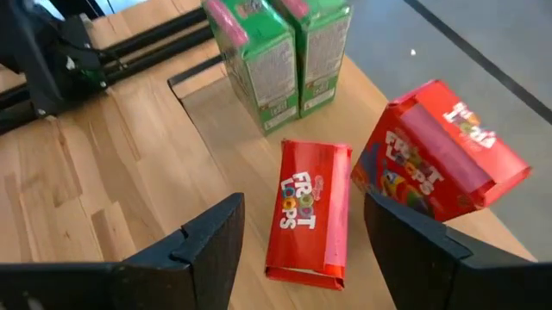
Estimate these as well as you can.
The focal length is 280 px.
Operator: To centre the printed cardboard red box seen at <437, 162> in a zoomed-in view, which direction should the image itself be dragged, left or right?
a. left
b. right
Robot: a
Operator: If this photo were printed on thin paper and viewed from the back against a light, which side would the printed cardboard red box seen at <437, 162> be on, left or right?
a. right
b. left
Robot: b
